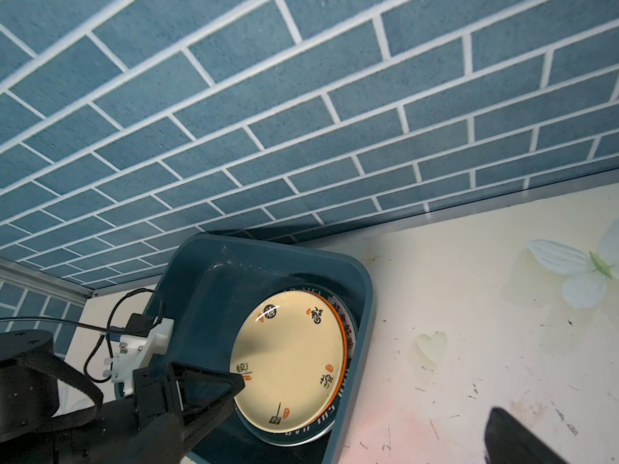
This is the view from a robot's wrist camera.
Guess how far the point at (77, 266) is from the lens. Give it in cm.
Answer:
Approximately 63.9 cm.
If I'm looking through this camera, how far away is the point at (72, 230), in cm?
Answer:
Around 52.2 cm.
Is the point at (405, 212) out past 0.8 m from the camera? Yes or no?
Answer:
no
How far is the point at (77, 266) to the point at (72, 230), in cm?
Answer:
That's roughly 15.6 cm.
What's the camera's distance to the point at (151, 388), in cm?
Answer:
26.4 cm or so.
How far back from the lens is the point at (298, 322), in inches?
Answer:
The depth is 15.5 in.
